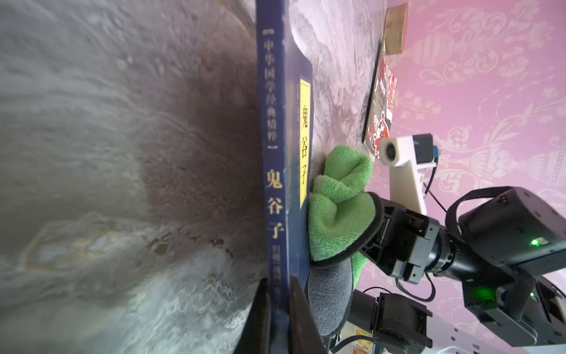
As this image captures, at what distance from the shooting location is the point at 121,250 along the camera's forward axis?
0.253 ft

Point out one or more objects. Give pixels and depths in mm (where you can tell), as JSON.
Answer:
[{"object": "green cloth", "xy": [339, 214], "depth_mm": 200}, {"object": "blue book", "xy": [288, 146]}]

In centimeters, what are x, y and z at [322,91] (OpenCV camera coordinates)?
(4.6, -8.5, 21.9)

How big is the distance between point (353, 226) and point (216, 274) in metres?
0.123

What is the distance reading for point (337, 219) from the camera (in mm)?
197

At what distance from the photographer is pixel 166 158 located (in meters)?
0.087

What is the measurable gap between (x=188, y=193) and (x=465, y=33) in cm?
75.6

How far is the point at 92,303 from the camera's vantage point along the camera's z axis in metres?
0.072

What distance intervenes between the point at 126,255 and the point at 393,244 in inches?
9.07

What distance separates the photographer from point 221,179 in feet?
0.377

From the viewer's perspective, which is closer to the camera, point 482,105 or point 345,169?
point 345,169

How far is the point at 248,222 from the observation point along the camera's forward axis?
0.140 metres

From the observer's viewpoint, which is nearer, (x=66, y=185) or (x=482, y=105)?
(x=66, y=185)

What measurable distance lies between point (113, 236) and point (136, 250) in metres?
0.011

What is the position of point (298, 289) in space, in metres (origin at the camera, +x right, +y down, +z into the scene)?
(0.007, 0.045, 0.082)

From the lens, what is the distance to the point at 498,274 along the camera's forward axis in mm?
218

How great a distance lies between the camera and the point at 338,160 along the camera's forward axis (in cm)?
22.8

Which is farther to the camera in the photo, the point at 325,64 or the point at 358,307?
the point at 358,307
